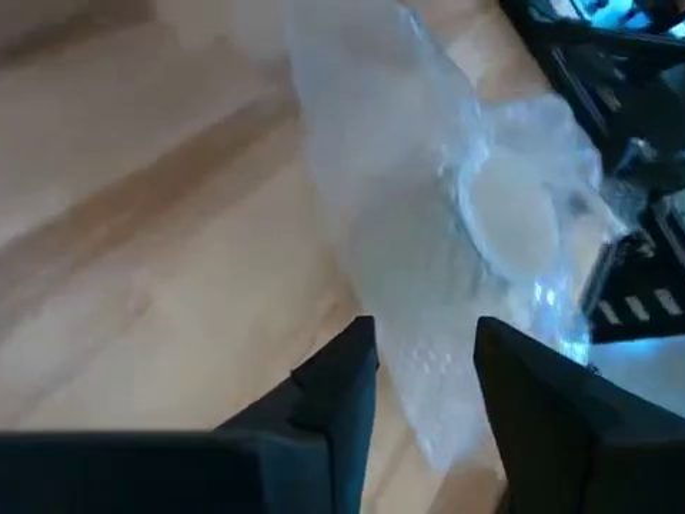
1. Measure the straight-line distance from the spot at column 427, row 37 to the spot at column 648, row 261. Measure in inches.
16.4 inches.
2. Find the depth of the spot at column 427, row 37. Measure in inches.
16.6 inches.
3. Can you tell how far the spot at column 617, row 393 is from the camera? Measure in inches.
2.5 inches.
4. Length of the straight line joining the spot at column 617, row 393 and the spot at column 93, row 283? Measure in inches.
9.0 inches.
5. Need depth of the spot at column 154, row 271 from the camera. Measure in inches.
9.7 inches.
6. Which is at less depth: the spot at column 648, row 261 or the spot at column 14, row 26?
The spot at column 14, row 26.
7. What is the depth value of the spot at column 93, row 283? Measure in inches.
9.1 inches.
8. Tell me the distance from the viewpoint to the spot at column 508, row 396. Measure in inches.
3.2 inches.
